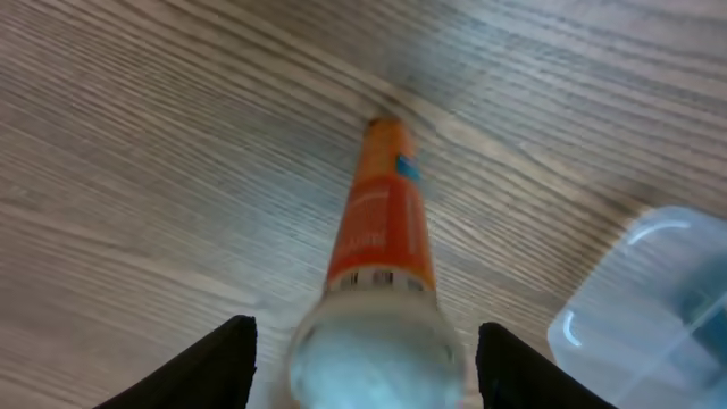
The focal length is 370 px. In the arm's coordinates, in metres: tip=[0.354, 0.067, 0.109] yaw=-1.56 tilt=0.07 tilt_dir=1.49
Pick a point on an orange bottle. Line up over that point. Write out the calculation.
Orange bottle: at (381, 227)
Going straight down, the gripper lands at: (380, 174)
Offset right in the image ≈ 0.004 m
Offset up in the image ≈ 0.025 m, ignoring height (the point only appears below the landing spot because of the viewpoint)
Image right, in the arm's axes = (cos(yaw), sin(yaw)) = (cos(-1.56), sin(-1.56)) = (0.011, -1.000)
Image up, in the arm's axes = (-sin(yaw), cos(yaw)) = (1.000, 0.011)
Move = offset right × image right + offset up × image up = 0.004 × (0.011, -1.000) + 0.025 × (1.000, 0.011) = (0.025, -0.004) m
Target = tip + move = (0.354, 0.067) + (0.025, -0.004) = (0.379, 0.063) m
Distance to move = √(0.025² + (-0.004)²) = 0.025 m
Already lined up (within 0.02 m)? 0.025 ≥ 0.02, so no
